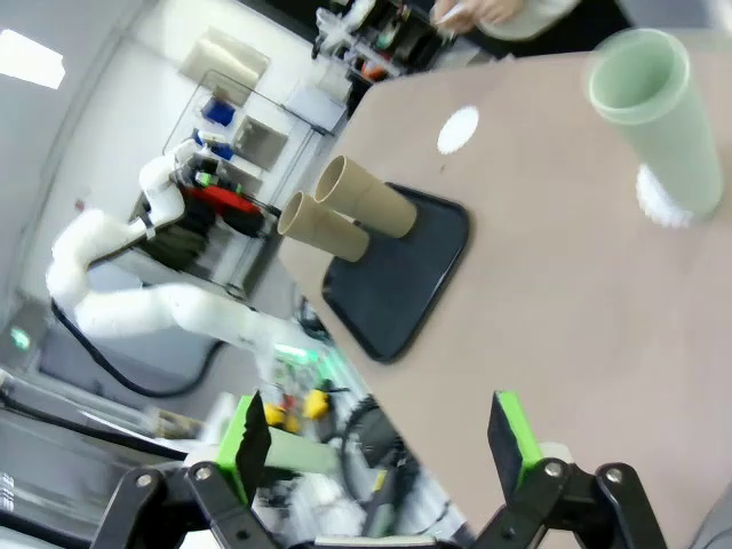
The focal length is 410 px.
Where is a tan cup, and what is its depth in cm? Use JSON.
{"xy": [347, 189], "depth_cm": 60.1}
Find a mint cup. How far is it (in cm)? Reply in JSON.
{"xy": [642, 86], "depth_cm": 26.1}
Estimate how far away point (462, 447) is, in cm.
43.6
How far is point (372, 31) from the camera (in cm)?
280.4
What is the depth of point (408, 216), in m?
0.670
